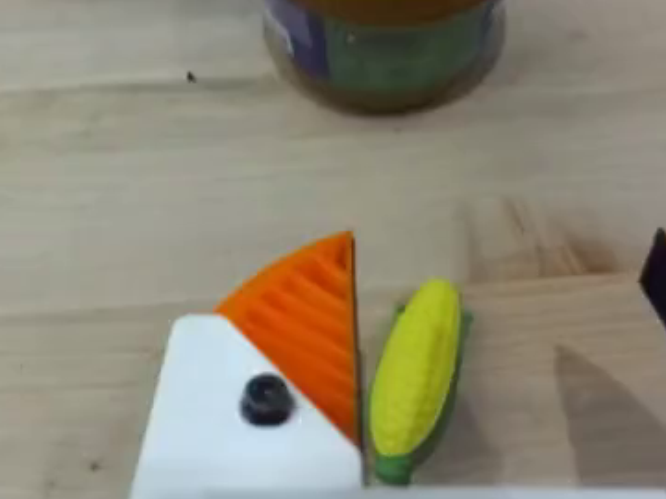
Query: camera to the spot at pixel (13, 141) distance pls
No need to be exact.
Result: Around 215 millimetres.
Query: Report the depth value at the spot at pixel (563, 366). No need to be exact.
Result: Around 264 millimetres.
Query: i need the depth for the spot at pixel (555, 248)
No need to be exact.
Result: Around 254 millimetres.
